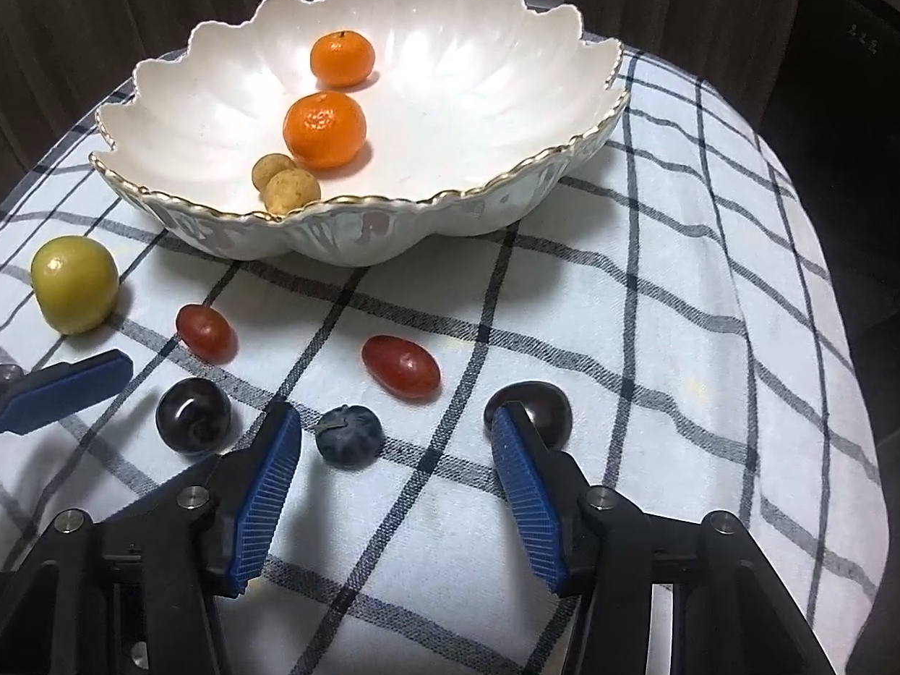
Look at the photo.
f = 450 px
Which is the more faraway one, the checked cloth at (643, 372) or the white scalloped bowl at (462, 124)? The white scalloped bowl
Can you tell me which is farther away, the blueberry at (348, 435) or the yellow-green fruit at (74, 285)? The yellow-green fruit
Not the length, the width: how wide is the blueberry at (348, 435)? About 2.2 cm
